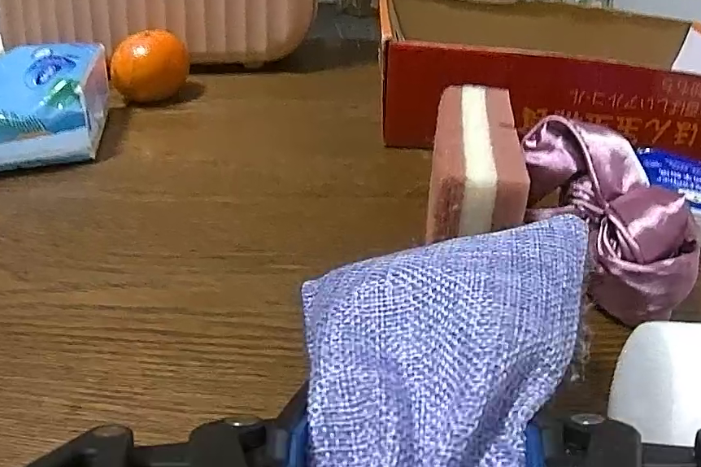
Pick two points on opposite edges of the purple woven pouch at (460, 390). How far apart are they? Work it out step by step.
Actual span ≈ 5.3 cm
Edges: (308, 397), (556, 386)
Span in pixels = sqrt((556 - 308)^2 + (397 - 386)^2) = 248 px
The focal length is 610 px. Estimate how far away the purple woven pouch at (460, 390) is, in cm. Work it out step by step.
Depth = focal length * actual span / span in pixels = 610 * 5.3 / 248 = 13.0 cm
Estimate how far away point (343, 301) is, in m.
0.145
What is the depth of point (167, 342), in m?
0.227
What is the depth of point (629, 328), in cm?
25.4
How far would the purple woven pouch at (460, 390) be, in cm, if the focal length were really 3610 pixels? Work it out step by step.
Depth = focal length * actual span / span in pixels = 3610 * 5.3 / 248 = 77.1 cm
